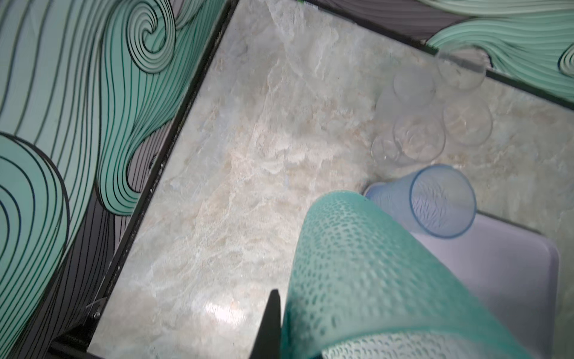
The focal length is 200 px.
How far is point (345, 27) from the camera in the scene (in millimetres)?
430

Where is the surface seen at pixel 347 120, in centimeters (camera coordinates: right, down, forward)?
(12.9, -11.9, 40.2)

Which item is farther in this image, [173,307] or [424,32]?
[424,32]

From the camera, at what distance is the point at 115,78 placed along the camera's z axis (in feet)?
0.93

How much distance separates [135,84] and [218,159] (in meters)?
0.16

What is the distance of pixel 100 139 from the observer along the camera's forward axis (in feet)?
0.95

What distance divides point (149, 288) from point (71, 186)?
0.19 m

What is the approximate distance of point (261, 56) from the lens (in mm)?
410

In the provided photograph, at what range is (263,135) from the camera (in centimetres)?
38.8

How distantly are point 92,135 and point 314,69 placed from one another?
1.266 feet

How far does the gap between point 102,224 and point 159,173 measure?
11.8 centimetres

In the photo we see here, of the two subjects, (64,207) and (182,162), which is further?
(182,162)

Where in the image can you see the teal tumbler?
(372, 272)

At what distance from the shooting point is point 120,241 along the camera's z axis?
15.57 inches

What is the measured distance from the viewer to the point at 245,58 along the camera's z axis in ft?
1.34

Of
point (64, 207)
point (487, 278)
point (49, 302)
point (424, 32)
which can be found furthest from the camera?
point (424, 32)

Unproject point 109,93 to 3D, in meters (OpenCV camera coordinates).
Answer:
(-0.241, -0.119, 0.281)

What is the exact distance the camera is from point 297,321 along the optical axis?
0.07 metres
